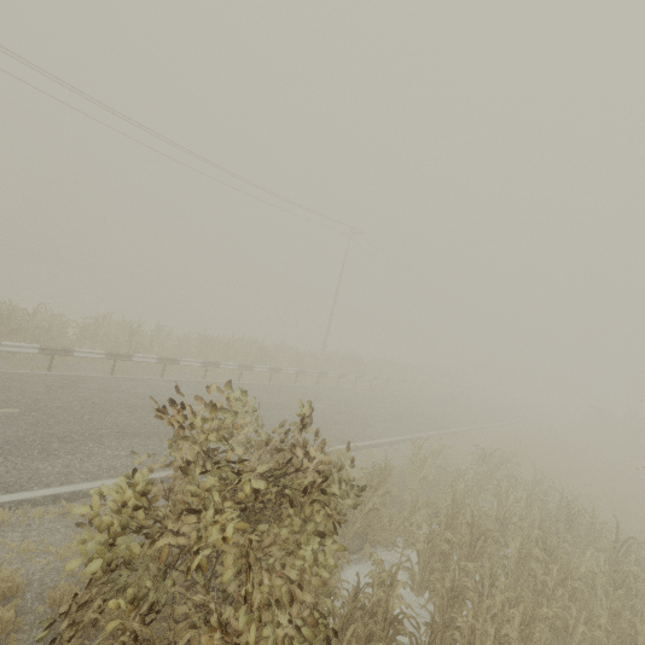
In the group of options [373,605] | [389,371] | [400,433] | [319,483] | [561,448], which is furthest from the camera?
[389,371]

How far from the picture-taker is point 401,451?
1598cm

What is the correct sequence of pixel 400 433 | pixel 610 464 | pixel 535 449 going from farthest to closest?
pixel 610 464
pixel 535 449
pixel 400 433

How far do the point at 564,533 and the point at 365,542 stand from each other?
4786mm

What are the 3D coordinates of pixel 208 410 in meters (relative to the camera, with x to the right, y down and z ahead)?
(-1.41, 1.10, 4.99)

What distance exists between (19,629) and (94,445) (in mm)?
4738

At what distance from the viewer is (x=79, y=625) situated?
4.44 m

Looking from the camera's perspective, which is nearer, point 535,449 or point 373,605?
point 373,605

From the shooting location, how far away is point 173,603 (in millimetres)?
5423

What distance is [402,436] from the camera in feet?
57.7

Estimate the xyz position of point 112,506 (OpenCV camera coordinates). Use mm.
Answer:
(-2083, 1848, 4063)

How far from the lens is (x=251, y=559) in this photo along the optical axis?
4.01m

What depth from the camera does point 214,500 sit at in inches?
177

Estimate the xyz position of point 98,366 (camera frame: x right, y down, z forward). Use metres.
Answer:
(-8.95, 1.78, 16.24)

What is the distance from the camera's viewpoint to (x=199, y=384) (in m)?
16.8

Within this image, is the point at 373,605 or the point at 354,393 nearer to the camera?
the point at 373,605

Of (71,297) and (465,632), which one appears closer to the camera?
(465,632)
